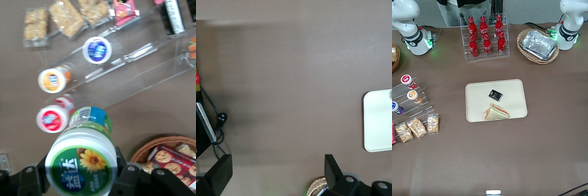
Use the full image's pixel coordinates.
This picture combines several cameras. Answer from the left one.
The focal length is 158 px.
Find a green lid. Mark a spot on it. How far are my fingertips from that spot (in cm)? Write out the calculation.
Where the fingertips would meet: pixel (86, 152), depth ≈ 15.5 cm
Green lid: pixel (81, 169), depth ≈ 11.4 cm
Ahead = object depth - fingertip depth = 11.4 - 15.5 = -4.1 cm
Right of the fingertips ≈ -0.1 cm
Down from the fingertips ≈ -0.2 cm
Distance = sqrt(ahead^2 + right^2 + down^2) = sqrt((-4.1)^2 + (-0.1)^2 + (-0.2)^2) = 4.1 cm
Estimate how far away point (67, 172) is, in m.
0.12
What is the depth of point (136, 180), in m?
0.09
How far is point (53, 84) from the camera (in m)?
0.35
